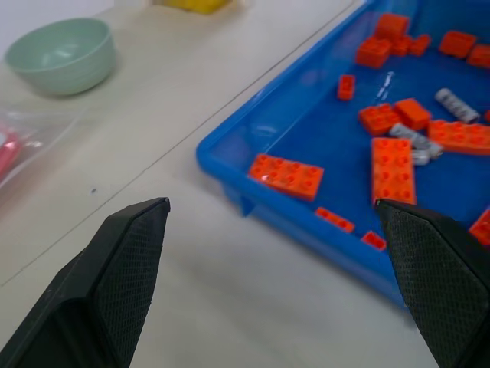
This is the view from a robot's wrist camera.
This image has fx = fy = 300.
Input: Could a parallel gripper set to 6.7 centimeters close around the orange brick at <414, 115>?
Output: Yes
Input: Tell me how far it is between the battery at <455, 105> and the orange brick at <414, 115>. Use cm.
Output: 4.7 centimeters
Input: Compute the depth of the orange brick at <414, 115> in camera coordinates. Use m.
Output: 0.282 meters
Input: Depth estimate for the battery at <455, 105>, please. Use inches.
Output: 11.4 inches
